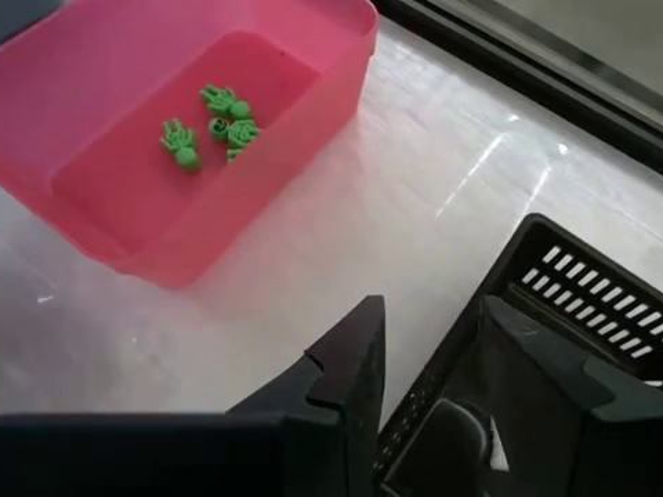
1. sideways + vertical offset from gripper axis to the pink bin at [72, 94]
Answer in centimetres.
left by 18.8, up by 4.7
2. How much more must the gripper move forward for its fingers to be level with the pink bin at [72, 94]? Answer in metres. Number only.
0.158
